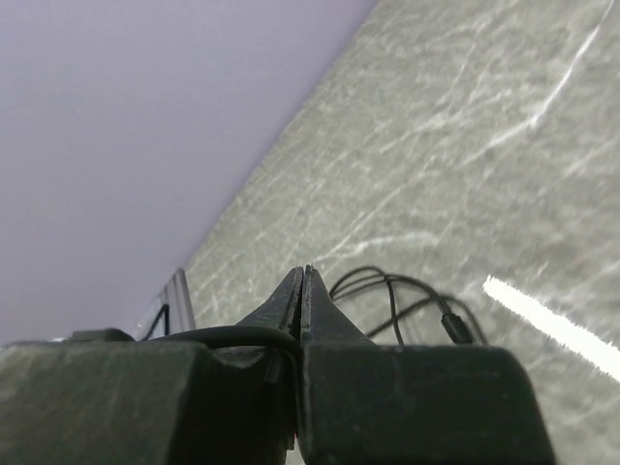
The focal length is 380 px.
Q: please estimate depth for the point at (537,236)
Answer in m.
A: 0.270 m.
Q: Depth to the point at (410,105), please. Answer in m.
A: Looks like 0.464 m.
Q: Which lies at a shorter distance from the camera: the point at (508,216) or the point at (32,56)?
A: The point at (508,216) is closer.
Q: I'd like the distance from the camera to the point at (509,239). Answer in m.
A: It's 0.285 m away.
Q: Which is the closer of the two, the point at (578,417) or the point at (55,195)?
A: It looks like the point at (578,417) is nearer.
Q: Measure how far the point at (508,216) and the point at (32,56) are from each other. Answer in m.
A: The distance is about 0.665 m.
